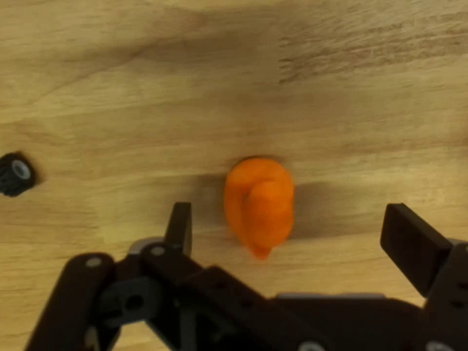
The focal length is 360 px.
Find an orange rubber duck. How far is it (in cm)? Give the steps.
Location: (258, 184)
Edge pixels: (224, 207), (293, 208)
Size in the image = √((293 − 224)² + (208 − 207)²) = 69 px
True size ≈ 3.6 cm
Depth = focal length × true size ÷ size in the image = 360 × 3.6 ÷ 69 = 18.8 cm
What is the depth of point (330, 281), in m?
0.225
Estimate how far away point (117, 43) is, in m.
0.179
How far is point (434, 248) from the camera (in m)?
0.124
